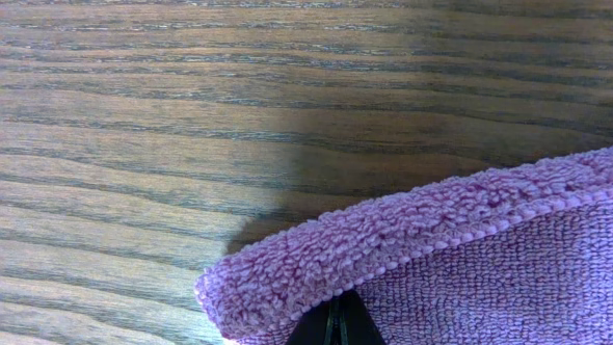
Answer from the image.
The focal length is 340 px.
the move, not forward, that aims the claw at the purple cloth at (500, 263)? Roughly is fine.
Right by 4 cm, then up by 2 cm

